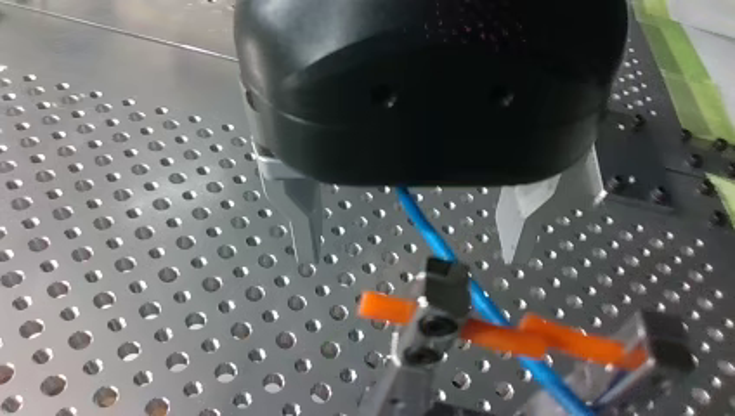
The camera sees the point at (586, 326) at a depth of 268 mm.
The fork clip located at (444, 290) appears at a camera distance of 58 mm.
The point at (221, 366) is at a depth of 221 mm.
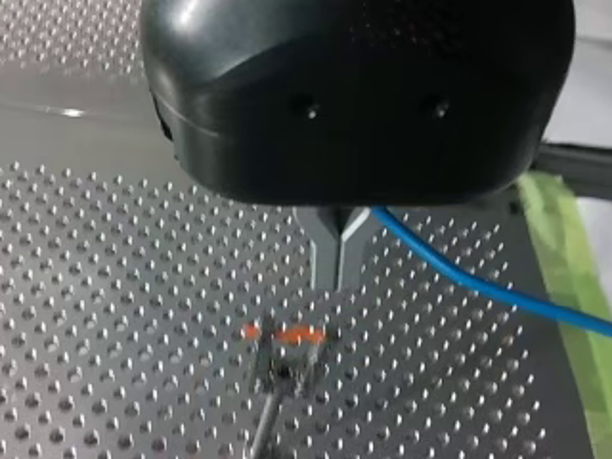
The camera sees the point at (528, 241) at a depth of 500 mm.
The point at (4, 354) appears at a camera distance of 366 mm.
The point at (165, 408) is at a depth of 362 mm.
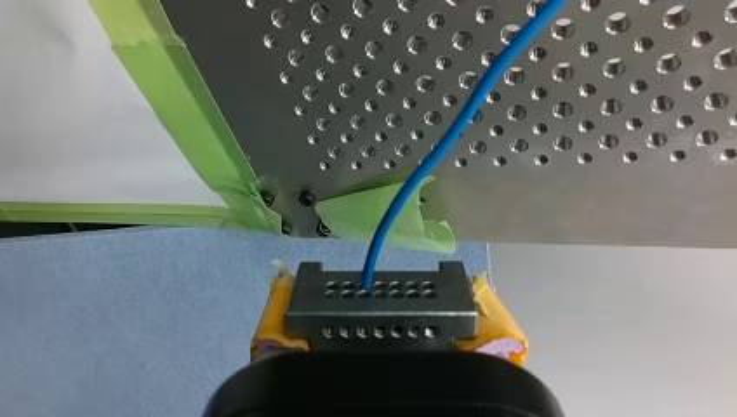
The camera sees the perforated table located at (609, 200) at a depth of 280 mm.
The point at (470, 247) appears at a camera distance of 363 mm.
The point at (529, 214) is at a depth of 303 mm.
